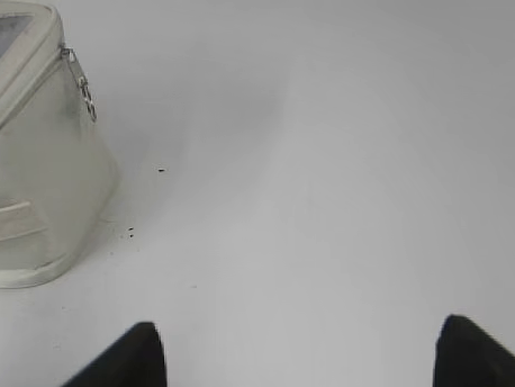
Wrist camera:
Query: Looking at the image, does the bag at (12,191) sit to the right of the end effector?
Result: no
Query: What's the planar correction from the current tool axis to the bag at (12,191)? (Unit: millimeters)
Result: left: 162 mm, then down: 29 mm
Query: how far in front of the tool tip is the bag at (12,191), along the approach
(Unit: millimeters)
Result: 210 mm
